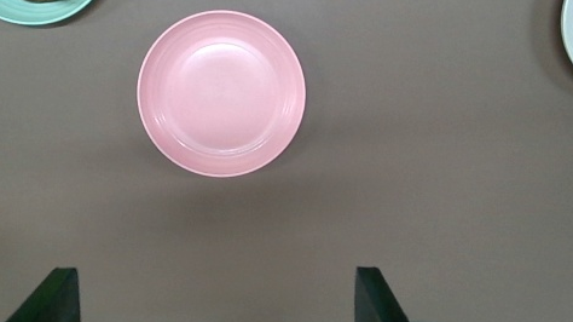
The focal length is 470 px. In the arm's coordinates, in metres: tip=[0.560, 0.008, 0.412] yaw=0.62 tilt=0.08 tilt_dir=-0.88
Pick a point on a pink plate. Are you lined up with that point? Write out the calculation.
Pink plate: at (221, 88)
Going straight down, the gripper lands at: (237, 96)
Gap right in the picture ≈ -0.019 m
Gap up in the picture ≈ 0.009 m
Picture right, in the arm's axes = (cos(yaw), sin(yaw)) = (cos(0.62), sin(0.62)) = (0.814, 0.581)
Picture up, in the arm's axes = (-sin(yaw), cos(yaw)) = (-0.581, 0.814)
Move = gap right · picture right + gap up · picture up = -0.019 · (0.814, 0.581) + 0.009 · (-0.581, 0.814) = (-0.021, -0.004) m
Target = tip + move = (0.560, 0.008) + (-0.021, -0.004) = (0.539, 0.004) m
Length of the move = √((-0.021)² + (-0.004)²) = 0.021 m
Lined up (within 0.02 m)? 0.021 ≥ 0.02, so no
